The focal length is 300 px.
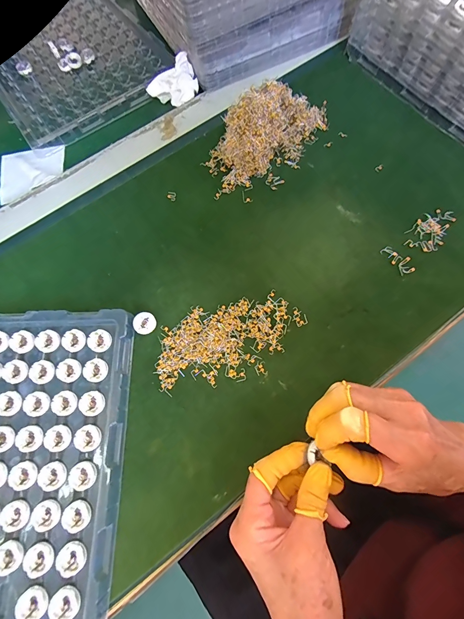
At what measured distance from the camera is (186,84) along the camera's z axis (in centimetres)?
42.9

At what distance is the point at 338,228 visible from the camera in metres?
0.35

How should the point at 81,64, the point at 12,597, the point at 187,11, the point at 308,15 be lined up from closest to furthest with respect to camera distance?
1. the point at 12,597
2. the point at 187,11
3. the point at 308,15
4. the point at 81,64

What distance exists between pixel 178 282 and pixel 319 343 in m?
0.17

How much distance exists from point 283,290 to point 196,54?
1.117ft

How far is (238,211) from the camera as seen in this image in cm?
36.6

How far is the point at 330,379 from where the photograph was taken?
0.30 meters

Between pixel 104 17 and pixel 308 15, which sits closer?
pixel 308 15

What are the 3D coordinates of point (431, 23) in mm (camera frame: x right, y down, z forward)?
(227, -326, 341)

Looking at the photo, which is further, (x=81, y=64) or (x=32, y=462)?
(x=81, y=64)

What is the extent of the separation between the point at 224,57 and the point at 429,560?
0.63 m

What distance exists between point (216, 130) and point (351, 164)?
18.4 centimetres

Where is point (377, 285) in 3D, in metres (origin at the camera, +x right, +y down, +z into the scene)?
(0.160, -0.026, 0.330)

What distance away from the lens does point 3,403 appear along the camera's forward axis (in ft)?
0.97

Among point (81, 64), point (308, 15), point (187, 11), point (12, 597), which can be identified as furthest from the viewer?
point (81, 64)

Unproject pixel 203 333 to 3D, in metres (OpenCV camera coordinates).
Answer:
(-0.030, 0.025, 0.313)

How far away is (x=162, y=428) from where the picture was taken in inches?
11.54

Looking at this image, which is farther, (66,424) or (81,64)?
(81,64)

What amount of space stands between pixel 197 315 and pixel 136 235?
0.13 metres

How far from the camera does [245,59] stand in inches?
16.55

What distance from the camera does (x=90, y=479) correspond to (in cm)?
27.4

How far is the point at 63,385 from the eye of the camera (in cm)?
30.2

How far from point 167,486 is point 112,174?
0.38 metres
